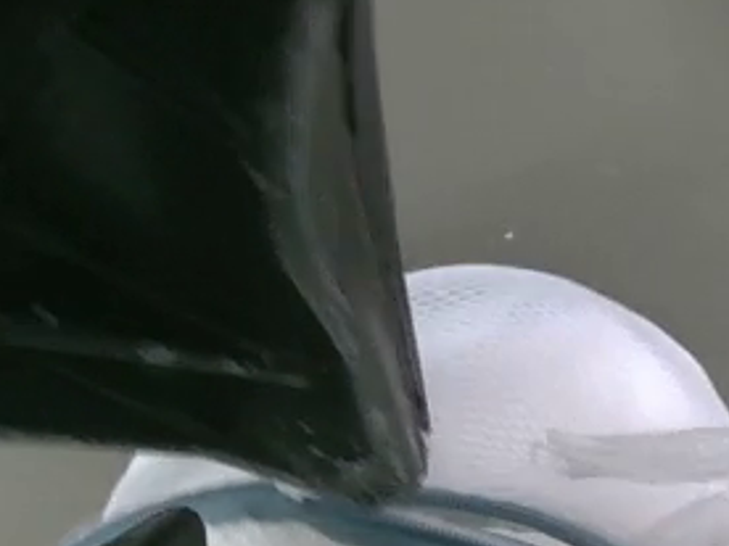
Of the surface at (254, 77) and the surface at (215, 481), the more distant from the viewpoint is the surface at (215, 481).
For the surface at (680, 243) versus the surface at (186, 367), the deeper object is the surface at (680, 243).
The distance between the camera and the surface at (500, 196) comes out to 36.6 centimetres.
